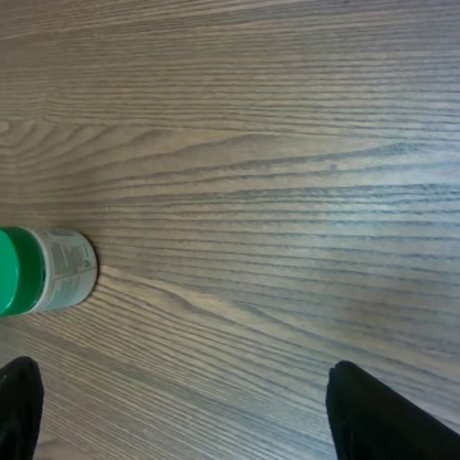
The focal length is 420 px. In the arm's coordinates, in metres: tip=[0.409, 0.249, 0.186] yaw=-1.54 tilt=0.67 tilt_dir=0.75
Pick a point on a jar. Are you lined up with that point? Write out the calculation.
Jar: pixel (28, 266)
Spot straight below the gripper: (327, 297)
Offset right in the image ≈ -0.187 m
Offset up in the image ≈ 0.019 m
Image right, in the arm's axes = (cos(yaw), sin(yaw)) = (cos(-1.54), sin(-1.54)) = (0.031, -1.000)
Image up, in the arm's axes = (-sin(yaw), cos(yaw)) = (1.000, 0.031)
Move = offset right × image right + offset up × image up = -0.187 × (0.031, -1.000) + 0.019 × (1.000, 0.031) = (0.013, 0.188) m
New position = tip + move = (0.409, 0.249) + (0.013, 0.188) = (0.422, 0.437) m
Length of the move = √(0.013² + 0.188²) = 0.188 m
Lined up (within 0.02 m)? 0.188 ≥ 0.02, so no
